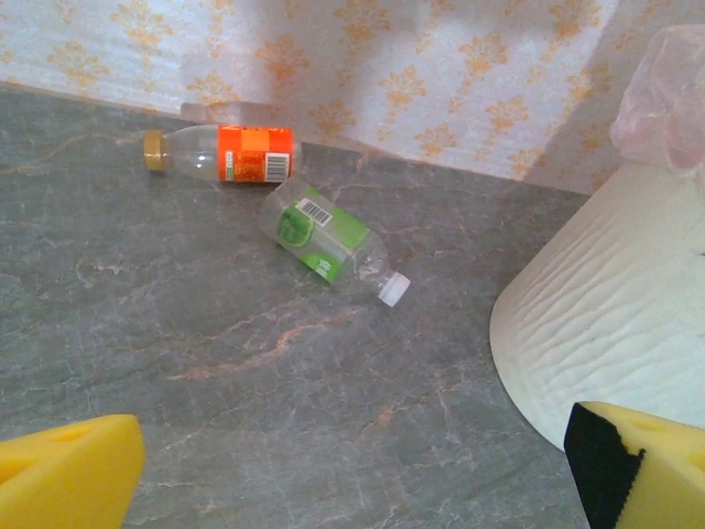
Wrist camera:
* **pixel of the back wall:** (441, 66)
